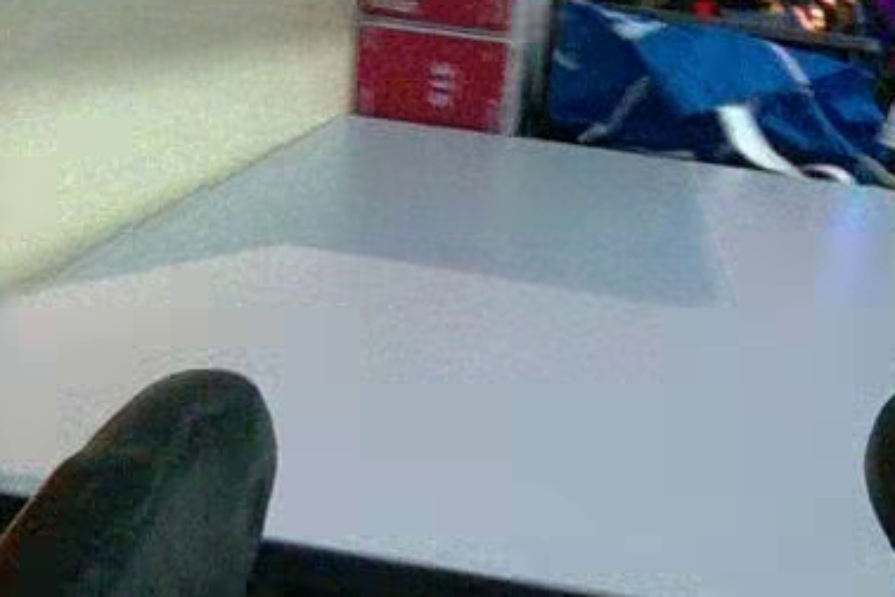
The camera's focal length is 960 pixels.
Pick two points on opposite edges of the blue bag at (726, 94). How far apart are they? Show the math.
Physical span ≈ 37.6 cm
Edges: (551, 67), (883, 118)
Span in pixels = √((883 - 551)² + (118 - 67)²) = 336 px
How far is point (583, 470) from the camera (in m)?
0.318
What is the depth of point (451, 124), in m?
0.937
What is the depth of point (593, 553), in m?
0.271
